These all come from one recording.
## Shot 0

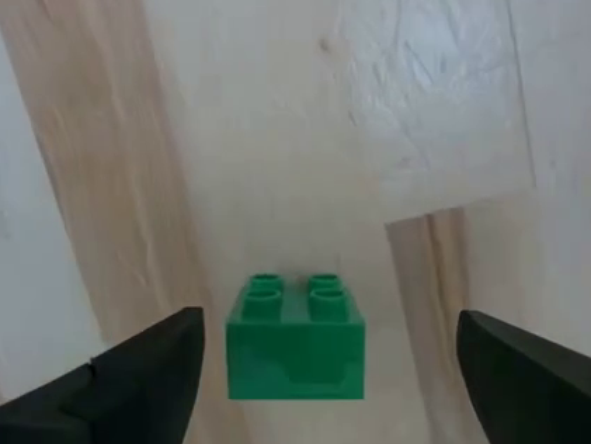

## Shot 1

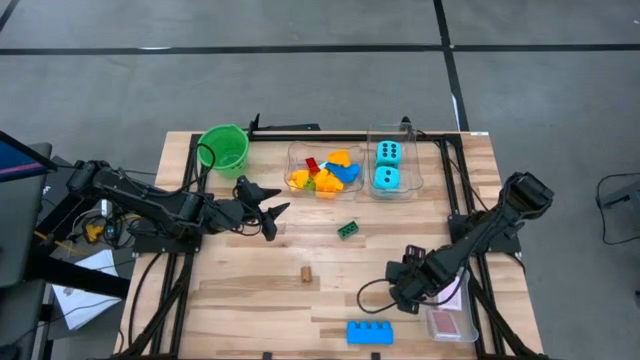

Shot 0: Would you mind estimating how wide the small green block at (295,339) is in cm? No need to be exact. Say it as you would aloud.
three centimetres
